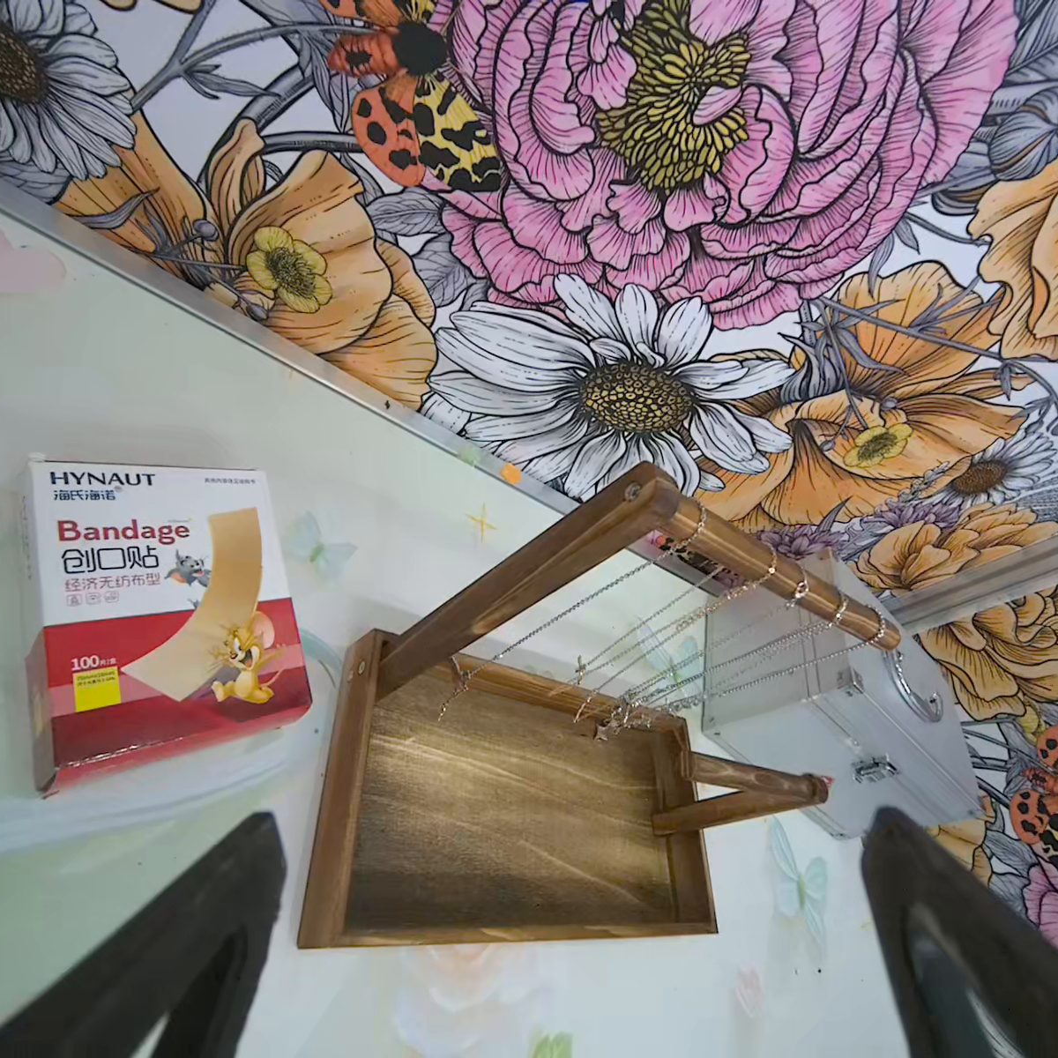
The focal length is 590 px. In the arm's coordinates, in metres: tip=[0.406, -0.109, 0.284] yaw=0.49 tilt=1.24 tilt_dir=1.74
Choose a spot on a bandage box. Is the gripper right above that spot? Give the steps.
Bandage box: at (167, 663)
Where the gripper would land: (148, 933)
Gap right in the image ≈ -0.036 m (measured in the arm's xy plane; from this camera angle, the point appears right of the landing spot)
Gap up in the image ≈ 0.093 m
Image right, in the arm's axes = (cos(yaw), sin(yaw)) = (cos(0.49), sin(0.49)) = (0.882, 0.471)
Image up, in the arm's axes = (-sin(yaw), cos(yaw)) = (-0.471, 0.882)
Move = gap right × image right + gap up × image up = -0.036 × (0.882, 0.471) + 0.093 × (-0.471, 0.882) = (-0.076, 0.065) m
Target = tip + move = (0.406, -0.109) + (-0.076, 0.065) = (0.330, -0.044) m
Length of the move = √((-0.076)² + 0.065²) = 0.100 m
Lined up (within 0.02 m)? 0.100 ≥ 0.02, so no
